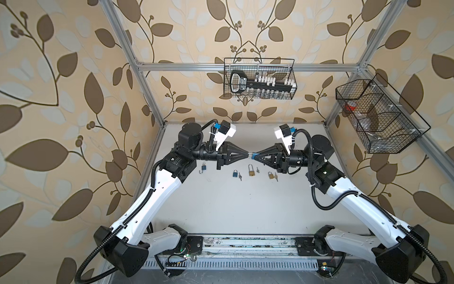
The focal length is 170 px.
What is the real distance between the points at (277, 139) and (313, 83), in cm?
67.8
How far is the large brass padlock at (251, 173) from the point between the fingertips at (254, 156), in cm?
41.6
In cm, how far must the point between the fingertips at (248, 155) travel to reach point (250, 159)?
1.6
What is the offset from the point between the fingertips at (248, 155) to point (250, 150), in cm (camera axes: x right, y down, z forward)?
0.7, -1.6, 0.4
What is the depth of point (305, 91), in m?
1.06
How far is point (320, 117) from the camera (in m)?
1.23
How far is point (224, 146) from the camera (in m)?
0.55
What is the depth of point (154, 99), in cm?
112.5
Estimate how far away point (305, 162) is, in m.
0.56
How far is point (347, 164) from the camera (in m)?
1.07
